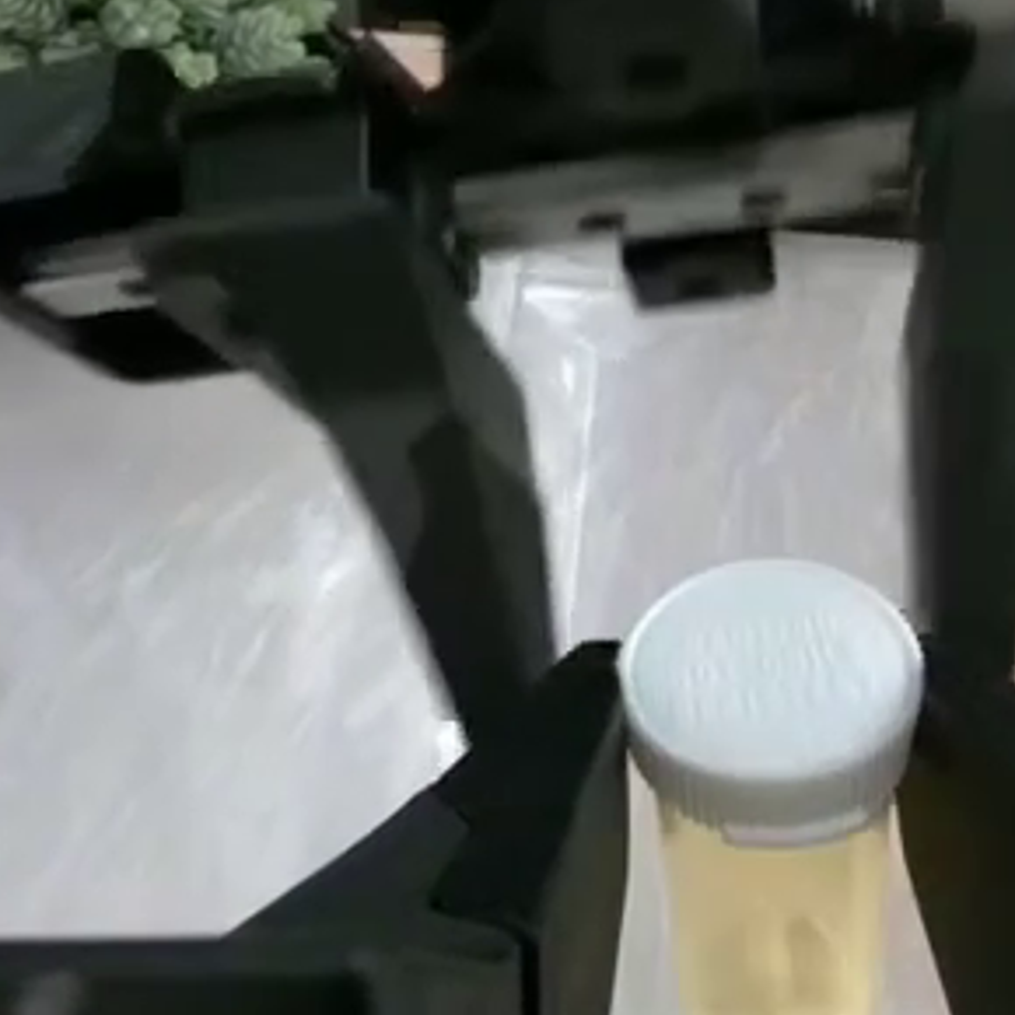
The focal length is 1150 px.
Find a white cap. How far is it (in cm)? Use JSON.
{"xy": [768, 663], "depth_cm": 9.0}
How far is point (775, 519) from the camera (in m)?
0.352
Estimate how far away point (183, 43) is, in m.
0.332
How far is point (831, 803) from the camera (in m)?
0.086
